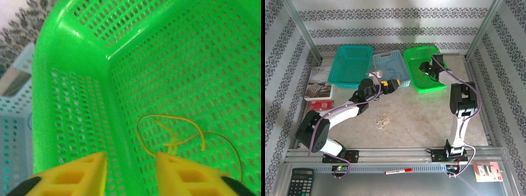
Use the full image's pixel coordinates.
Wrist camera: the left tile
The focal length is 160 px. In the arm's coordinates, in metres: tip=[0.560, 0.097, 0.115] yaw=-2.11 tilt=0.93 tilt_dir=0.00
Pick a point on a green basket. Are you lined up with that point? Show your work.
Green basket: pixel (73, 61)
Going straight down, the gripper lands at: (181, 155)
Gap right in the image ≈ -0.116 m
Gap up in the image ≈ 0.120 m
Image right, in the arm's axes = (cos(yaw), sin(yaw)) = (cos(-2.11), sin(-2.11)) = (-0.513, -0.858)
Image up, in the arm's axes = (-sin(yaw), cos(yaw)) = (0.858, -0.513)
Move = gap right · image right + gap up · image up = -0.116 · (-0.513, -0.858) + 0.120 · (0.858, -0.513) = (0.162, 0.038) m
New position = tip + move = (0.560, 0.097) + (0.162, 0.038) = (0.722, 0.135) m
Distance to move = √(0.162² + 0.038²) = 0.166 m
Lined up (within 0.02 m)? 0.166 ≥ 0.02, so no
